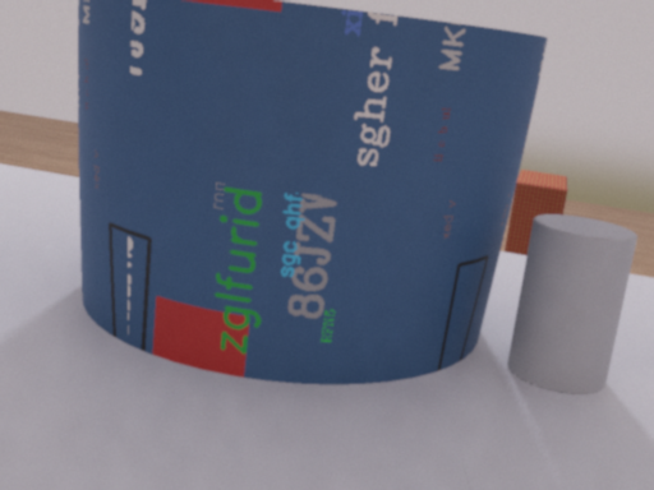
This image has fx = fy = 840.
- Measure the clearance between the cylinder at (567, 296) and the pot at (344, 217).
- ~14 mm
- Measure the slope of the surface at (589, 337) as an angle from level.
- ~90 deg
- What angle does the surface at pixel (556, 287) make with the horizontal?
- ~90 deg
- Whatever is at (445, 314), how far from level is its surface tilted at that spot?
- ~86 deg
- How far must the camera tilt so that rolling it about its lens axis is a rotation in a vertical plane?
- ~14 deg
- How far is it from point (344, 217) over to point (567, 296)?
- ~109 mm
